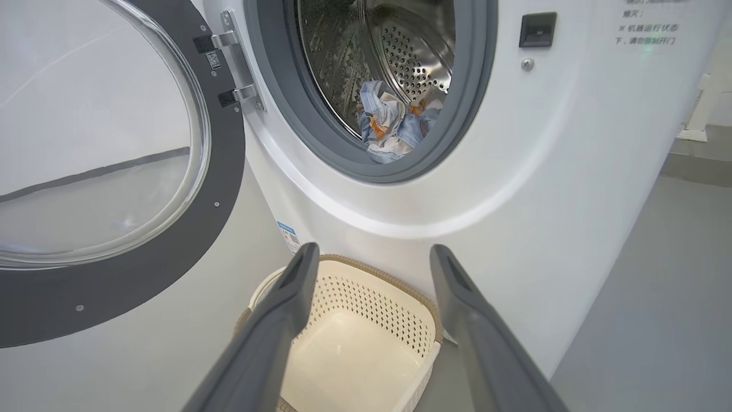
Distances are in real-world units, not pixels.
The distance from pixel column 416, row 181 to pixel column 436, row 171 is 3.2 cm.
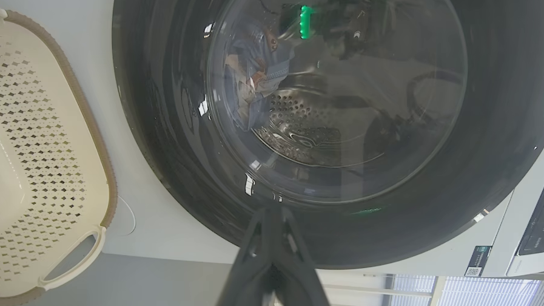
The distance from pixel column 326, row 258 to pixel column 421, row 214 is 13.5 cm.
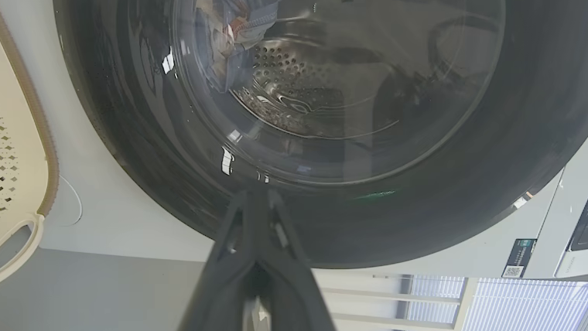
The distance from pixel column 49, row 138 to pixel column 457, row 178 is 43.0 cm.
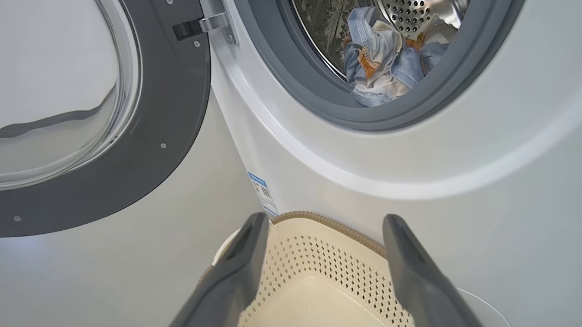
The distance from pixel column 519, row 212 to pixel column 85, row 325 is 68.2 cm.
